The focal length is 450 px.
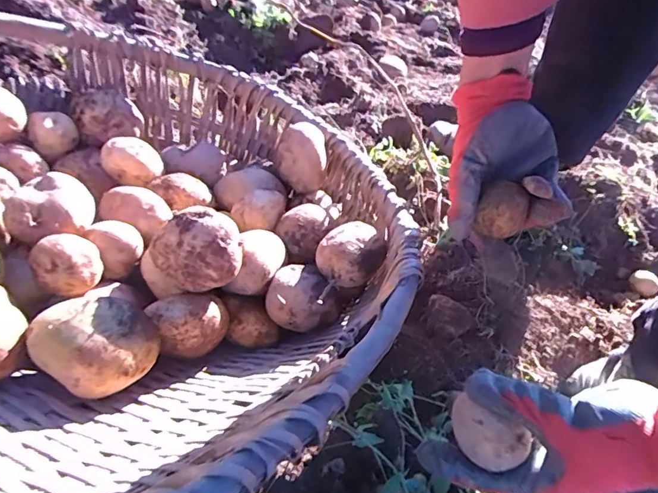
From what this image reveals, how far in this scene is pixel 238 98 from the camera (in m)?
0.544

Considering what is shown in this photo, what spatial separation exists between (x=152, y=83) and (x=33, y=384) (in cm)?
35.7

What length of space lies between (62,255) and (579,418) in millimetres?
349

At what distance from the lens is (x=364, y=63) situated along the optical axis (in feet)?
3.394

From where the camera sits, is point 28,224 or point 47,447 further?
point 28,224

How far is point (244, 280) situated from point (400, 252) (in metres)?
0.129

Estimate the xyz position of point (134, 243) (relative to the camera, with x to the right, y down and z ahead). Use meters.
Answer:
(-0.156, -0.001, 0.382)

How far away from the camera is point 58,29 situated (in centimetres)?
46.8

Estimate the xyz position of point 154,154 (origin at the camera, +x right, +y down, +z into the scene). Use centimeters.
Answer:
(-16.9, -8.8, 46.7)

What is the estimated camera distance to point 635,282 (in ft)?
1.968

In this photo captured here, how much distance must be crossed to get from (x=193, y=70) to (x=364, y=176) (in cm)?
23.2

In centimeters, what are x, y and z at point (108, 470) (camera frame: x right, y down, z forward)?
(-11.1, 11.4, 23.1)

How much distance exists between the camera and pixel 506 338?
45.1cm

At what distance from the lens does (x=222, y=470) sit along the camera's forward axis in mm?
180

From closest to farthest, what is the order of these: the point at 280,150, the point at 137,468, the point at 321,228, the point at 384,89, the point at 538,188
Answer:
the point at 137,468, the point at 538,188, the point at 321,228, the point at 280,150, the point at 384,89

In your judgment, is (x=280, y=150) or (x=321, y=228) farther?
(x=280, y=150)

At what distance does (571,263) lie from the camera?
1.995ft

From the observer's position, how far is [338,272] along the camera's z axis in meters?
0.390

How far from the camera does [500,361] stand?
433 millimetres

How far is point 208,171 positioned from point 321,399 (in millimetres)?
339

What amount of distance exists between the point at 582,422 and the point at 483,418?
55 mm

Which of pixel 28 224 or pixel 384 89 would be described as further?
pixel 384 89

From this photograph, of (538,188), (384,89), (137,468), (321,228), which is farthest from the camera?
(384,89)
